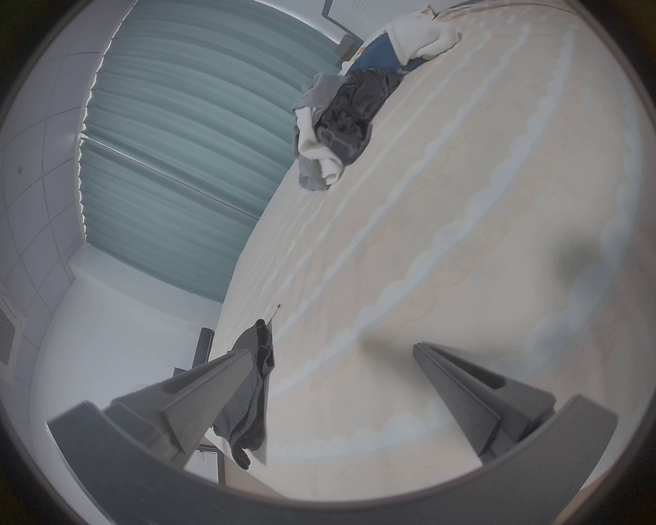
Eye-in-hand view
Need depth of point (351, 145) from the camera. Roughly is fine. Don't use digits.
Two hundred fifty-three millimetres.
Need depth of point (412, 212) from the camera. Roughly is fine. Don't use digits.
One hundred thirty-one millimetres.
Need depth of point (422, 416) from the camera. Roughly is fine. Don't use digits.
Sixty-seven millimetres.
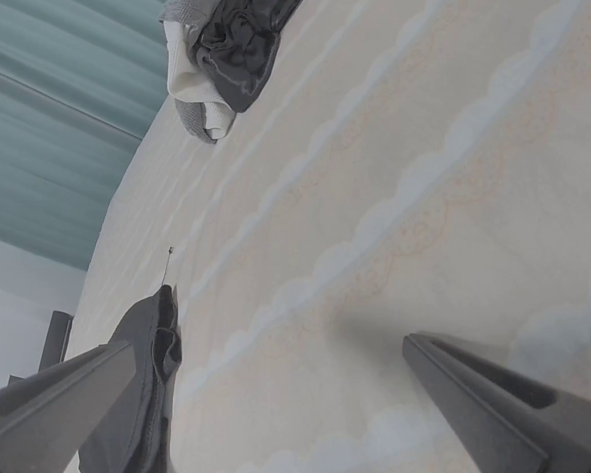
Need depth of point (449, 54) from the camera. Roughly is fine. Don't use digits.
One hundred twenty millimetres.
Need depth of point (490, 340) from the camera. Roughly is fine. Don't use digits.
Eighty-two millimetres.
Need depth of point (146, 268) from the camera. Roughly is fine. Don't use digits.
Three hundred ninety-nine millimetres.
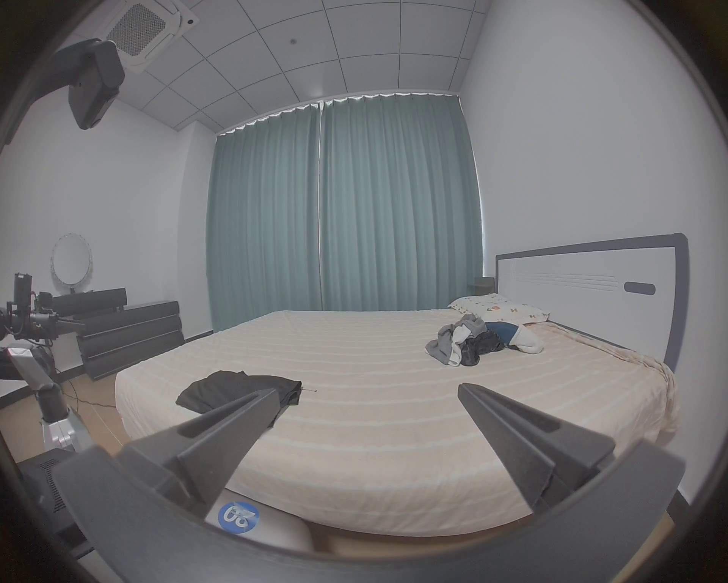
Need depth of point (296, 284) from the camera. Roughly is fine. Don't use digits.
Two thousand sixty-four millimetres.
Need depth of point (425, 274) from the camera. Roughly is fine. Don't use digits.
One thousand nine hundred eighteen millimetres.
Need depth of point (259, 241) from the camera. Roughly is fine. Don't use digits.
Two thousand sixty-three millimetres.
